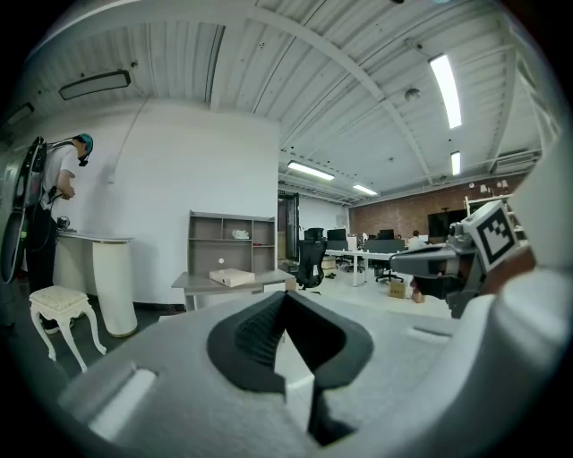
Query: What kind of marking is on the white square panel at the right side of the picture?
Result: A black-and-white blocky fiducial marker
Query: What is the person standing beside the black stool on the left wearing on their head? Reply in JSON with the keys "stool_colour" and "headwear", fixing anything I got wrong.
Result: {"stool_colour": "white, not black", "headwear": "something blue and dark, like a cap or headset"}
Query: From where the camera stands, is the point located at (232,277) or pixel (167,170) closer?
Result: The nearer one is the point located at (232,277).
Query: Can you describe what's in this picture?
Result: A fisheye view past a gripper's dark jaws shows an office-like room with a grey desk and hutch against a white wall, a person standing by a white stool on the left, and desks with monitors and chairs in the background.
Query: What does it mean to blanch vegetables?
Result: Boil briefly, then cool in ice water
